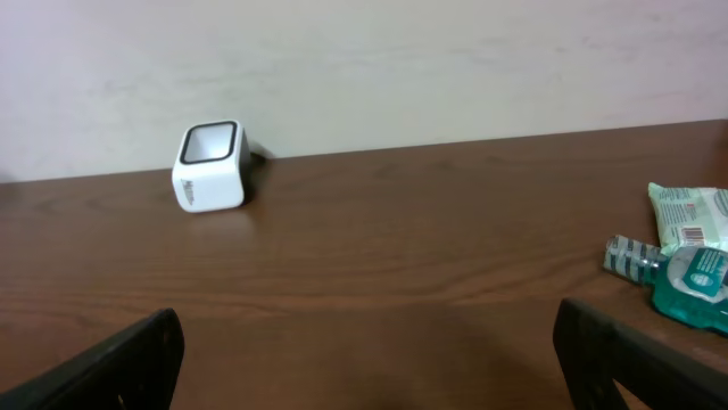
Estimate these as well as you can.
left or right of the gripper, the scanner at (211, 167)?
left
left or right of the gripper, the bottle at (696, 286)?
right
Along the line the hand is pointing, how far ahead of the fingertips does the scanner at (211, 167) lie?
36.1 centimeters
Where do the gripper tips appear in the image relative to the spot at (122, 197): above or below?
below
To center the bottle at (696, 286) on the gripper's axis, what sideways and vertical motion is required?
23.7 centimeters to the right and 9.0 centimeters down
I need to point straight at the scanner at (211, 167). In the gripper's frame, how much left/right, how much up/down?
18.8 centimeters to the left and 7.8 centimeters down
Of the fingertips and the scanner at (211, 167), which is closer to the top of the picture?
the scanner at (211, 167)
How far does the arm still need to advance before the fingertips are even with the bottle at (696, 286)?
14.1 centimeters
